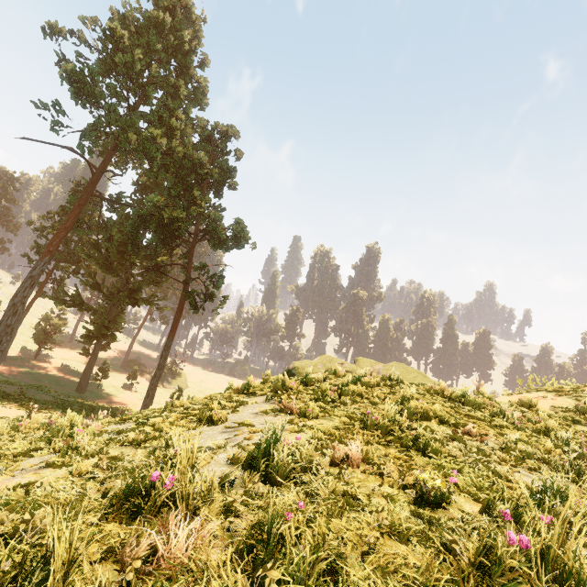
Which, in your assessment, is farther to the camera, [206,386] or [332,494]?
[206,386]

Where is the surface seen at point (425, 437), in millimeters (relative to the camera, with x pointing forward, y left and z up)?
(4379, -1964, -2142)

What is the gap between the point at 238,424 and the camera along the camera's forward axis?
16.1ft

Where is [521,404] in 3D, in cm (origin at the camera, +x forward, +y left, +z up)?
(1018, -791, -387)

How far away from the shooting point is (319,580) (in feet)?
4.31

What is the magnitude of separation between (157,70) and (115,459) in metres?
32.0

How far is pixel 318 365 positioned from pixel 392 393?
6971mm

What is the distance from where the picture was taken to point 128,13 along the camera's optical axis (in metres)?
25.4

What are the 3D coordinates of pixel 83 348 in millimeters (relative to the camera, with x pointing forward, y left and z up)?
(39875, 28473, -7539)

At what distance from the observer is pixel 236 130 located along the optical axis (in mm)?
30094

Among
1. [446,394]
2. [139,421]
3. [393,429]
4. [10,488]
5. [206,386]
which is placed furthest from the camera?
[206,386]

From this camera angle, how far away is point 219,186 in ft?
96.7

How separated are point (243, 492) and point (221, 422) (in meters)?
3.53

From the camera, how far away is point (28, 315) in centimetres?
6525

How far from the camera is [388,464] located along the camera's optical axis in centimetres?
294

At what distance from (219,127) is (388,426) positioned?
32.5m

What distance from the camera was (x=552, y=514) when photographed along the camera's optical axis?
7.12 feet

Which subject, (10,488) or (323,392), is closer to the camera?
(10,488)

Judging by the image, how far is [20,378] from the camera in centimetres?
3006

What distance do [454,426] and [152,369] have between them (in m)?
71.6

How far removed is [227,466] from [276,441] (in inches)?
24.3

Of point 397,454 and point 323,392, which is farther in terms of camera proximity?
point 323,392

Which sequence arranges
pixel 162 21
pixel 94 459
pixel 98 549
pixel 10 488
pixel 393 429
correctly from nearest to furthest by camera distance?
pixel 98 549 < pixel 10 488 < pixel 94 459 < pixel 393 429 < pixel 162 21
